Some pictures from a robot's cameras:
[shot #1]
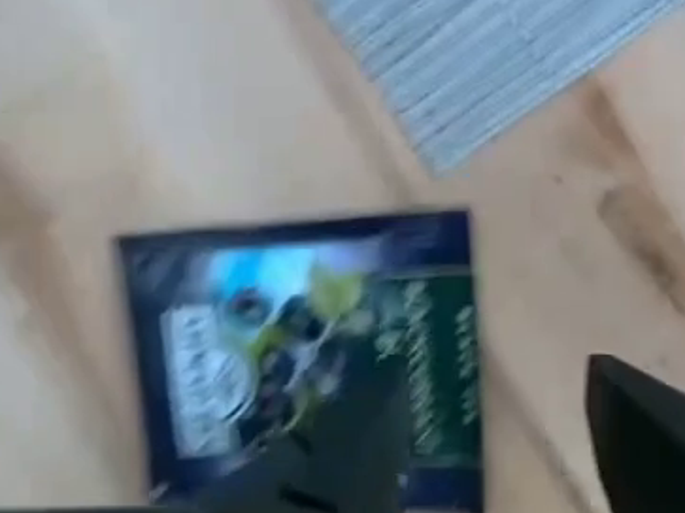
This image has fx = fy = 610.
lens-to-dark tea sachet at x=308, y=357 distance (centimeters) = 13.7
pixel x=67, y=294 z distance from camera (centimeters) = 14.9
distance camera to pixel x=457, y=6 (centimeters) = 12.4
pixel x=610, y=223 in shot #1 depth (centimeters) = 12.0
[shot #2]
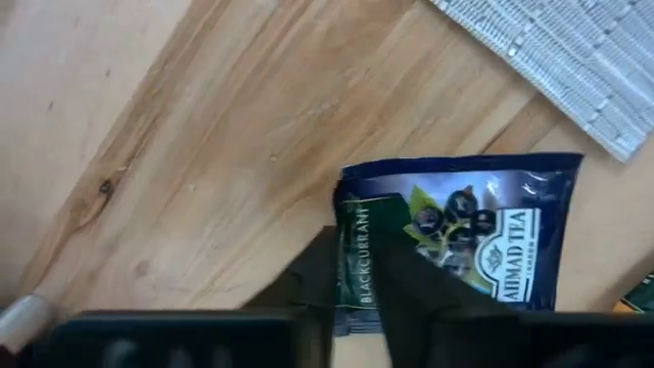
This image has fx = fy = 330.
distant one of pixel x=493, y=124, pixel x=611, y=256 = pixel x=611, y=256
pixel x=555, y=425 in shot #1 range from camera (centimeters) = 12.6
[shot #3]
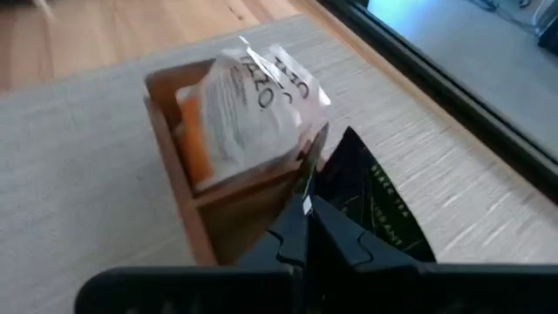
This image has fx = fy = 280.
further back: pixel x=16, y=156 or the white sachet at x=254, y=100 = pixel x=16, y=156
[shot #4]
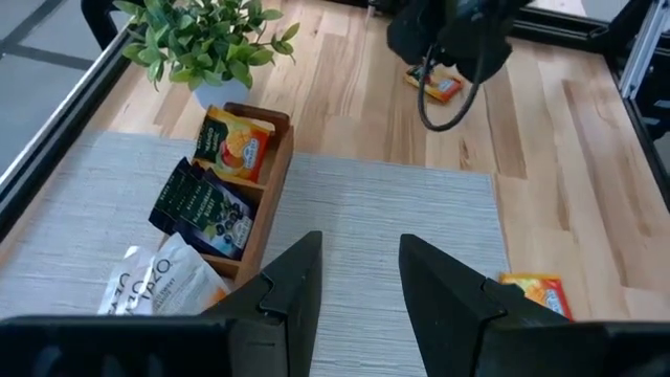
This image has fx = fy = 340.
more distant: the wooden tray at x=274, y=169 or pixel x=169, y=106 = pixel x=169, y=106
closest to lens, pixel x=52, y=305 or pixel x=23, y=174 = pixel x=52, y=305
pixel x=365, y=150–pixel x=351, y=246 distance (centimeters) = 13.2
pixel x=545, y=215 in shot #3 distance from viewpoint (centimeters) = 20.4
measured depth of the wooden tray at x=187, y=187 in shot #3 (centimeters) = 14.2
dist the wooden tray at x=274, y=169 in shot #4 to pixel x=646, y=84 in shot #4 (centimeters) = 69.2
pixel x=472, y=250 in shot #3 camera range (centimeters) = 18.3
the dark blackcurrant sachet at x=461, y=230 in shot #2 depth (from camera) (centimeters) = 8.8
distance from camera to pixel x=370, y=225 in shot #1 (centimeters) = 13.2
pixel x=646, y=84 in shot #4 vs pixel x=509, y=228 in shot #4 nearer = pixel x=509, y=228 in shot #4
